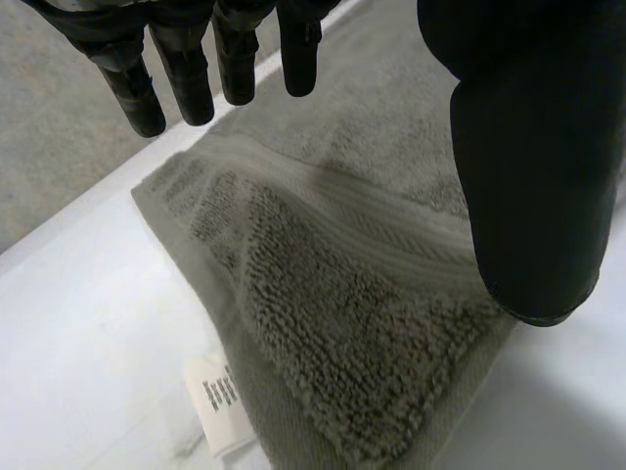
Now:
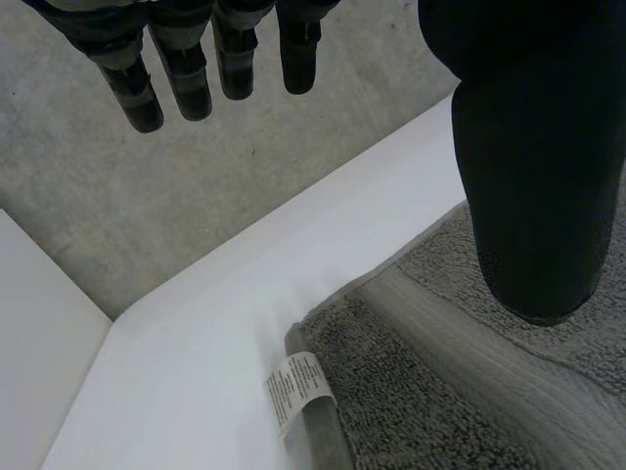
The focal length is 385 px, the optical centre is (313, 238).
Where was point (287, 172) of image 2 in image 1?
[165, 96]
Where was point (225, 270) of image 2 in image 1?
[101, 199]
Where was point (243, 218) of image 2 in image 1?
[121, 150]
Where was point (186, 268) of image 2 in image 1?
[61, 209]
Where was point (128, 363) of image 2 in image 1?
out of view
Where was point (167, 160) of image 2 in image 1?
[14, 81]
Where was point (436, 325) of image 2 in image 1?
[288, 180]
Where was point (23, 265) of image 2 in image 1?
out of view
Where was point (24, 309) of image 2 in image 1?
out of view
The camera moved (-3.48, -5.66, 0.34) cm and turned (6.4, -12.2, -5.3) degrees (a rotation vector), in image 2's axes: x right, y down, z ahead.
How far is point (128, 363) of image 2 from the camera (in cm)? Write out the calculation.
In image 1: out of view, so can't triangulate
Depth ≈ 44.7 cm
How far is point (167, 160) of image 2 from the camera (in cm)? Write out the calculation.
In image 1: (14, 81)
Lens distortion: small
Without the rotation = (14, 81) rotated by (-6.4, 12.2, 5.3) degrees = (147, 125)
Disparity in y = 125 - 160 = -35 px
Pixels from centre = 125 - 238 = -113 px
Depth = (focal length × move down - pixels from centre × move ahead) / disparity = (385 × (-5.66) - (-113) × 0.34) / (-35) = (-2179.1 - (-38.42)) / (-35) = -2140.68 / (-35) = 61.2 cm
